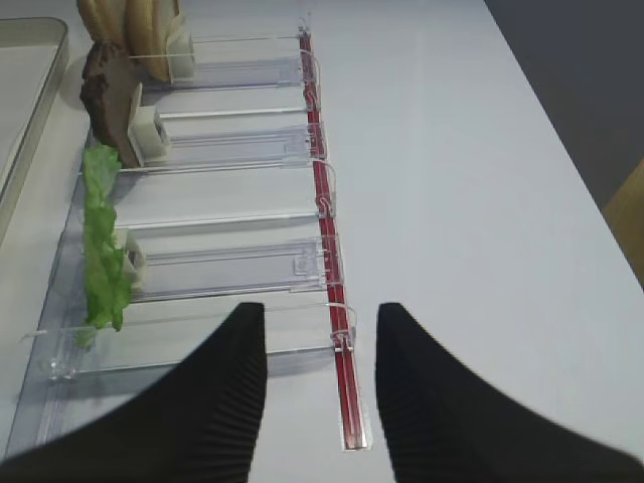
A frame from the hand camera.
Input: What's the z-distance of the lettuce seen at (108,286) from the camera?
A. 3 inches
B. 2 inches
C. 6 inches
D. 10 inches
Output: D
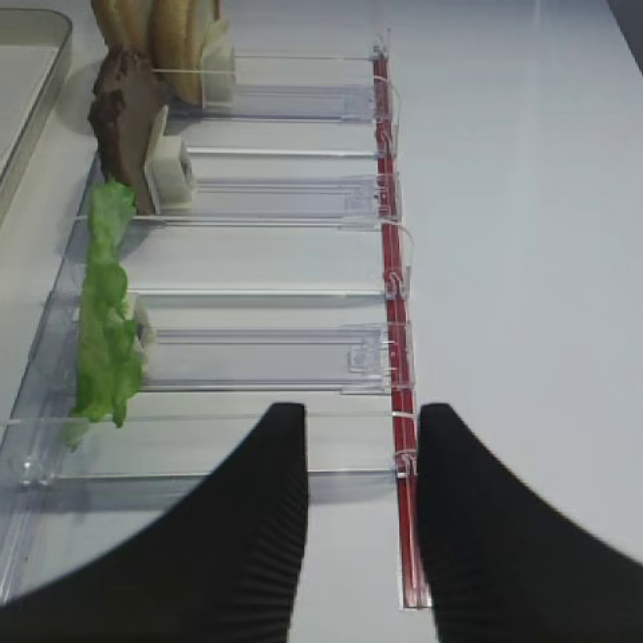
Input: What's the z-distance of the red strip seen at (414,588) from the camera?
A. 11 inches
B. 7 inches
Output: A
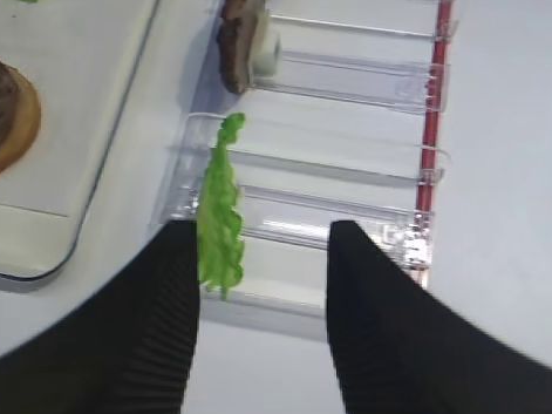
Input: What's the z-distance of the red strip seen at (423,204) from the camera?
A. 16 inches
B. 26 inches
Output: A
